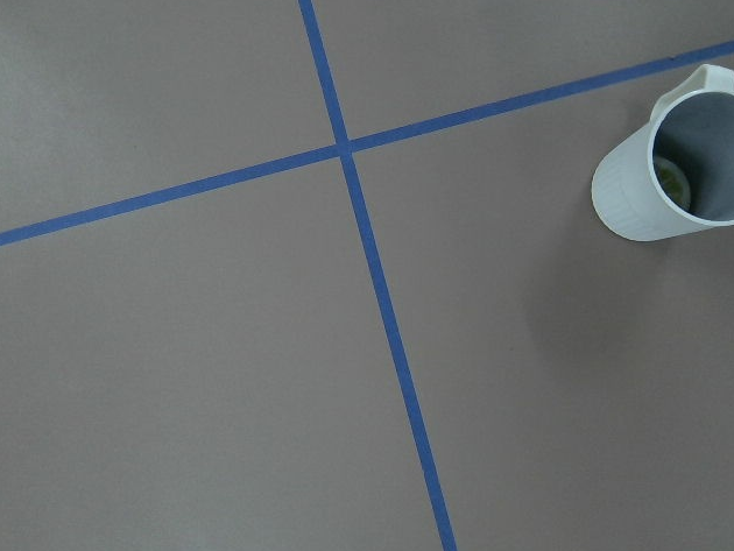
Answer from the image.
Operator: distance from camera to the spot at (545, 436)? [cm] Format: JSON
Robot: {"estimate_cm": 40.8}
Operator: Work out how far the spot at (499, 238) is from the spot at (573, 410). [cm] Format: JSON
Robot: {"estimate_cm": 14.2}
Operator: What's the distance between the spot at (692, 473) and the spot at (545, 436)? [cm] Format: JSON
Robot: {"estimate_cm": 11.3}
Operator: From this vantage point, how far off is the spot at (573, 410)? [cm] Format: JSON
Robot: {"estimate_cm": 40.9}
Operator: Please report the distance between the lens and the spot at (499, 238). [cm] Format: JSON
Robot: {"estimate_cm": 41.9}
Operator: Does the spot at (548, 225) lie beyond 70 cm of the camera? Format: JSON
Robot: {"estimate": false}
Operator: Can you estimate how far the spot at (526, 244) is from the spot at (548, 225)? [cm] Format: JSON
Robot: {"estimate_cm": 2.3}
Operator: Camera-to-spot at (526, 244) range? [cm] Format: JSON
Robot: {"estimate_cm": 41.9}
